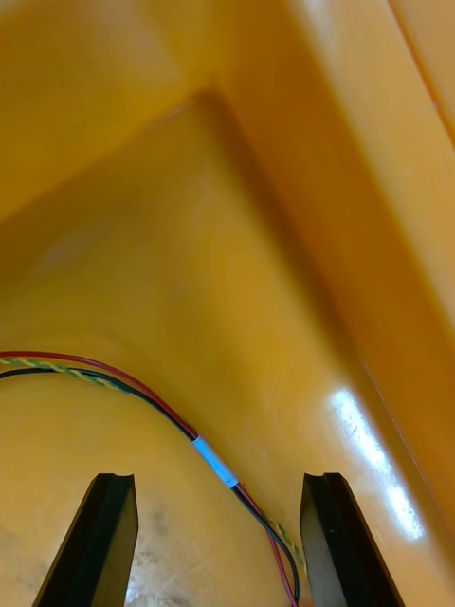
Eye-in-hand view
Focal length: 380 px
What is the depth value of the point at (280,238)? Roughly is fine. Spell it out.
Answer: One hundred thirty millimetres.
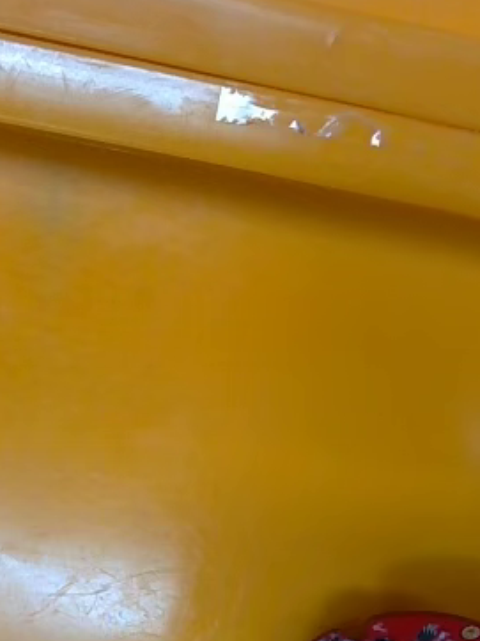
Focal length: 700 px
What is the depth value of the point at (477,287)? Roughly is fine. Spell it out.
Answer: Two hundred three millimetres.
